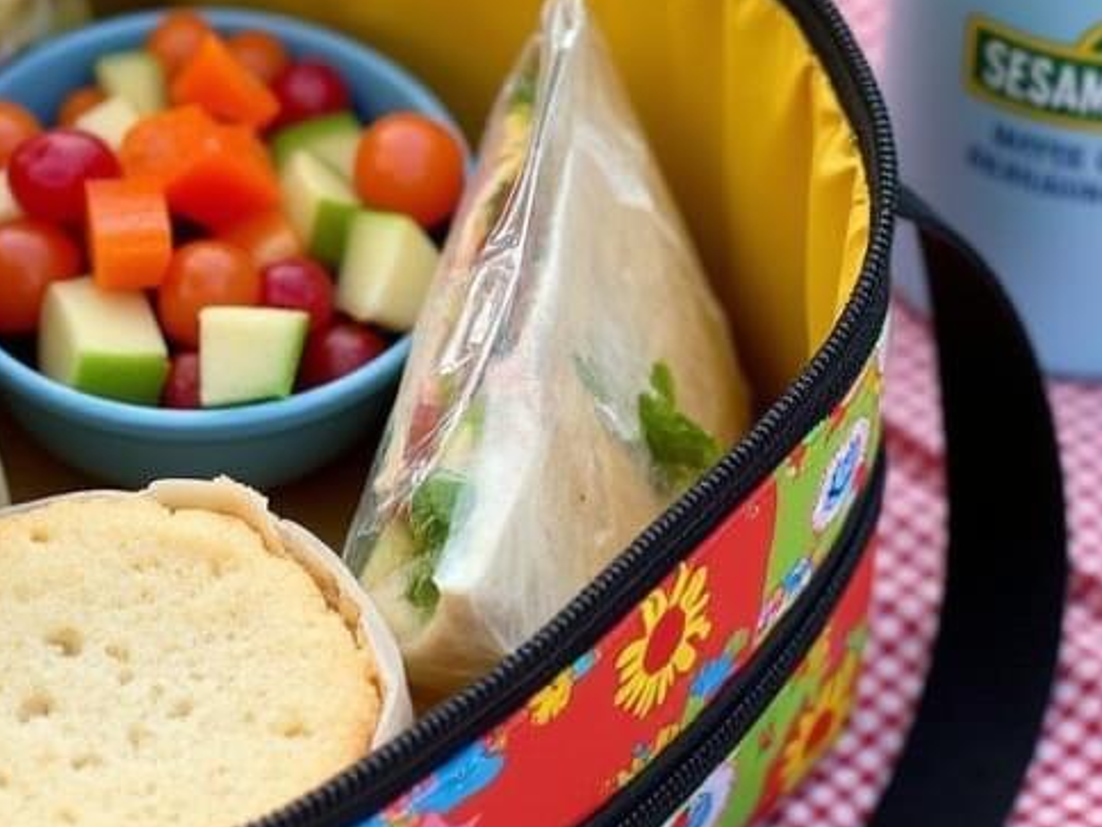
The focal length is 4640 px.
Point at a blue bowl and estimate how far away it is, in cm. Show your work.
Location: (206, 427)
Edges: (196, 475), (206, 12)
Size in pixels = sqrt((206 - 196)^2 + (475 - 12)^2) = 463 px
Physical size ≈ 8.8 cm
Distance = focal length * physical size / size in pixels = 4640 * 8.8 / 463 = 88.2 cm
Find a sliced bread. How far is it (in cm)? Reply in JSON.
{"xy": [108, 677], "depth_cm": 78.2}
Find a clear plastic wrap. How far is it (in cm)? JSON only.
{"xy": [543, 372], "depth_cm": 84.0}
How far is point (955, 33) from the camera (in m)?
0.947
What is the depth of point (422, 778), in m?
0.747
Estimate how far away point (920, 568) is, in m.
0.957
